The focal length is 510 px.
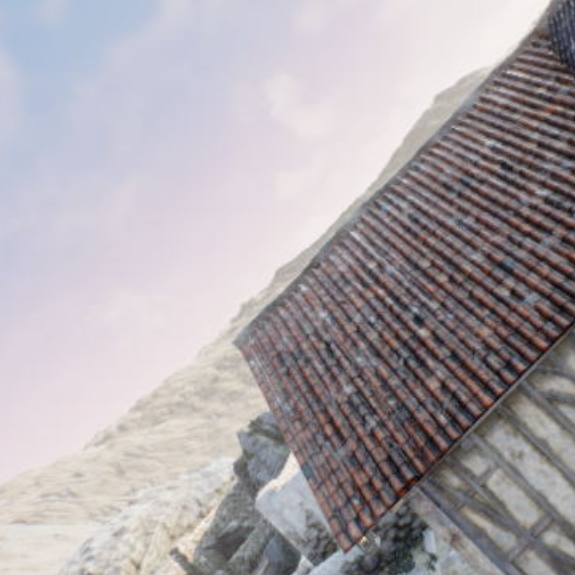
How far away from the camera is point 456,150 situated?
828cm

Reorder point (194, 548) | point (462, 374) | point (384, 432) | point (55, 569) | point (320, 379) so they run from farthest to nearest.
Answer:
1. point (55, 569)
2. point (194, 548)
3. point (320, 379)
4. point (384, 432)
5. point (462, 374)

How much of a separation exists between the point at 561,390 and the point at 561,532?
170 cm

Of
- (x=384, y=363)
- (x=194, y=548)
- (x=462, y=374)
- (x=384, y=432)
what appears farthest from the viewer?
(x=194, y=548)

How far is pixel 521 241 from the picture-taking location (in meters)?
6.58

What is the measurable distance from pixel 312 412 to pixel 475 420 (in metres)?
2.53

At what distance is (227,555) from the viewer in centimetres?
2455

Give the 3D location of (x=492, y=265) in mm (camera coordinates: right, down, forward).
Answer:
(2875, -305, 6757)

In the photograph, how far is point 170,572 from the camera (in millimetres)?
22821

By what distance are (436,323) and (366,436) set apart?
1.80 m

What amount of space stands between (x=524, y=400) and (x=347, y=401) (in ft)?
7.98

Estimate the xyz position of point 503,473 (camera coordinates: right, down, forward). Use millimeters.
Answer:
(2660, 2252, 5995)

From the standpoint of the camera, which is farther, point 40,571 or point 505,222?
point 40,571

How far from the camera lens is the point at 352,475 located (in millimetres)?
6602

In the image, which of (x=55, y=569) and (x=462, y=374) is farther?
(x=55, y=569)

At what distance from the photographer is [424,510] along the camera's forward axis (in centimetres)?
617

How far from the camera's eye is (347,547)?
618 centimetres

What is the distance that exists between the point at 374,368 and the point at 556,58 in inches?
232

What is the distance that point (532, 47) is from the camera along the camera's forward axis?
8.37m

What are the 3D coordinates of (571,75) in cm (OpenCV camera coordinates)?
(452, -336, 748)

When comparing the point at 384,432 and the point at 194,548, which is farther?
the point at 194,548

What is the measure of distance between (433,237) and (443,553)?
702 cm

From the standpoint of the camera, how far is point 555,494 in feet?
19.3
